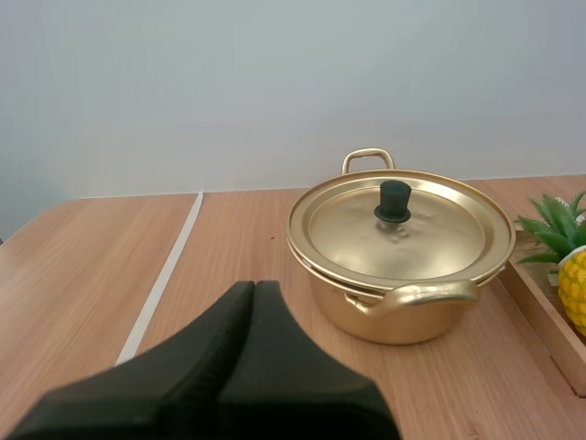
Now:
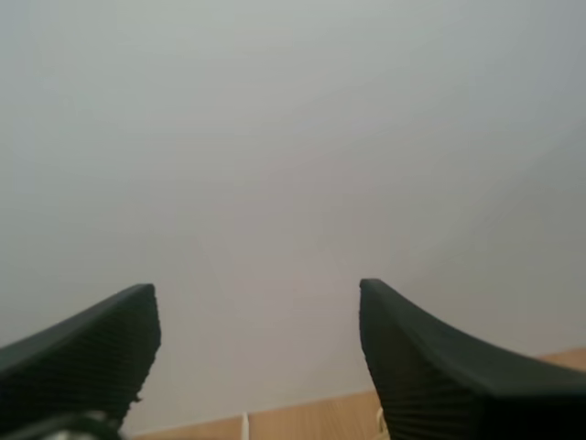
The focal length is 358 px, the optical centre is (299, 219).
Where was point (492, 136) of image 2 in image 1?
out of view
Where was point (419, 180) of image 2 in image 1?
out of view
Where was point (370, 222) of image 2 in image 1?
out of view
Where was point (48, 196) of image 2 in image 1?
out of view
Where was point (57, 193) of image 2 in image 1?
out of view
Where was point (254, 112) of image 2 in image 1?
out of view
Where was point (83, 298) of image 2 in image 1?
out of view
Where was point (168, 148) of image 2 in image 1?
out of view
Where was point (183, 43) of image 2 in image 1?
out of view
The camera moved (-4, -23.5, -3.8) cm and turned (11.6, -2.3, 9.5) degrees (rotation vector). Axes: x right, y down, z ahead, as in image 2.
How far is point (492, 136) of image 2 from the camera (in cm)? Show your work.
Match in image 1: out of view, so can't triangulate
Depth ≈ 39.2 cm
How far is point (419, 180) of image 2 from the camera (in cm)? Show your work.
Match in image 1: out of view, so can't triangulate
Depth ≈ 40.5 cm
